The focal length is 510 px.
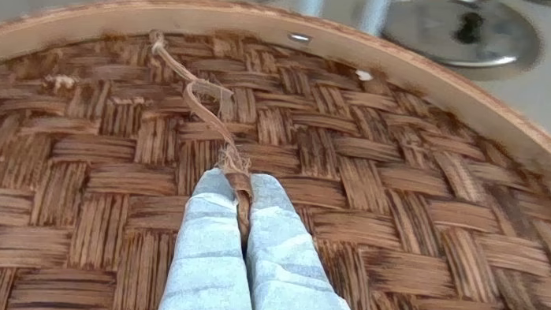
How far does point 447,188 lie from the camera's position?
182mm

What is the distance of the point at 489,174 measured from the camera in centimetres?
18.8

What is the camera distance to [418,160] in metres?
0.19

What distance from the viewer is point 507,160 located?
19.3 cm

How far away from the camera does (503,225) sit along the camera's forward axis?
0.17 meters

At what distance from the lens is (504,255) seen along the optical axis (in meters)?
0.17
